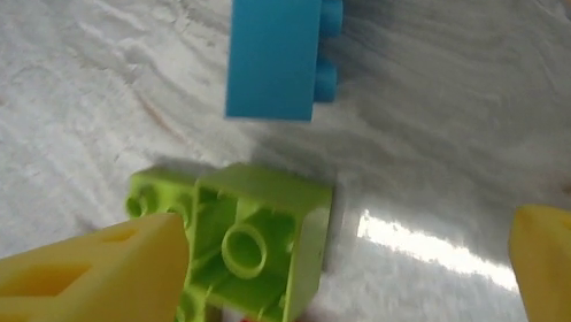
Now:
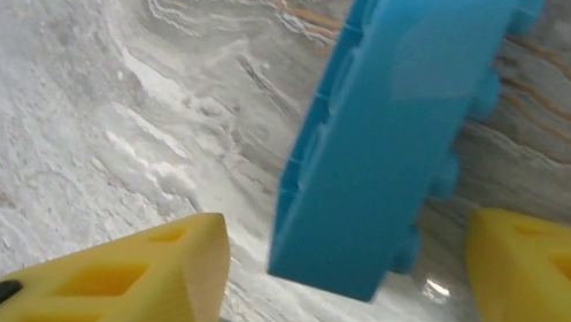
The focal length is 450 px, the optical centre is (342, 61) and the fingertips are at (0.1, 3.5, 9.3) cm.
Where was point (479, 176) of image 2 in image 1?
out of view
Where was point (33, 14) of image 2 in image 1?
out of view
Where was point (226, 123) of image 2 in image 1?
out of view
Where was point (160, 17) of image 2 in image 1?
out of view
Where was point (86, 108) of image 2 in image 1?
[60, 5]
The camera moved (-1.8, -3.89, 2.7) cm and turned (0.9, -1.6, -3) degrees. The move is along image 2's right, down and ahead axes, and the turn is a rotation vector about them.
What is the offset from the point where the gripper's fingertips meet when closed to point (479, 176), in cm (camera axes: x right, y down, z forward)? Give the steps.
Match in image 1: out of view, so can't triangulate
Estimated depth ≈ 9.4 cm
Right of the camera = (x - centre x) · depth / focal length = (479 - 342) · 9.4 / 450 = 2.9 cm
Down from the camera = (y - centre y) · depth / focal length = (176 - 61) · 9.4 / 450 = 2.4 cm
Offset = (right, down, depth) - fingertips = (2.9, 2.4, 9.4) - (0.1, 3.5, 9.3) = (2.8, -1.1, 0.1) cm
Would the fingertips close on that exact spot? maybe
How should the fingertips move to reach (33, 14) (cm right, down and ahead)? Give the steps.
Match in image 1: out of view, so can't triangulate
Estimated depth ≈ 15.3 cm
Right of the camera = (x - centre x) · depth / focal length = (33 - 342) · 15.3 / 450 = -10.5 cm
Down from the camera = (y - centre y) · depth / focal length = (14 - 61) · 15.3 / 450 = -1.6 cm
Offset = (right, down, depth) - fingertips = (-10.5, -1.6, 15.3) - (0.1, 3.5, 9.3) = (-10.6, -5.1, 6.0) cm
Would the fingertips close on that exact spot? no
